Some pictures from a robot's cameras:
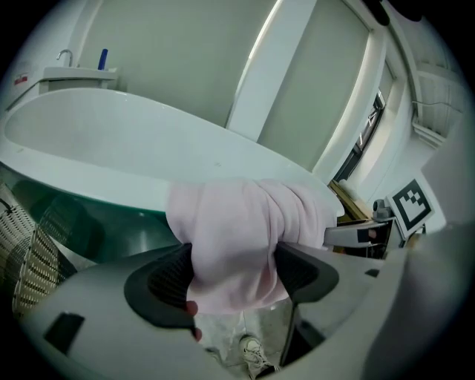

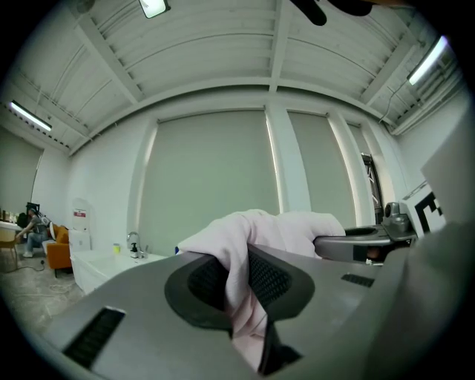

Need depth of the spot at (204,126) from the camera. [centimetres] 128.8 centimetres
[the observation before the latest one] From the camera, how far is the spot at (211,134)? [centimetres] 58.9 centimetres
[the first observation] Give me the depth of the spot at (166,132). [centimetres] 51.3 centimetres
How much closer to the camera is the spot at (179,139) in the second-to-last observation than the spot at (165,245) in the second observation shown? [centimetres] 43.3 centimetres
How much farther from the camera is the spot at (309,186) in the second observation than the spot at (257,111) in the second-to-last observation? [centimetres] 47.1 centimetres
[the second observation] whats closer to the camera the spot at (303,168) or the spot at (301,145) the spot at (303,168)
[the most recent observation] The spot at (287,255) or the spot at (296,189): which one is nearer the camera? the spot at (287,255)
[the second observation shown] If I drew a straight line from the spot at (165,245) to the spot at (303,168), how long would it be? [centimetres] 158.5 centimetres
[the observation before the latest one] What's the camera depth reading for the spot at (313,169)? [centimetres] 107.1 centimetres
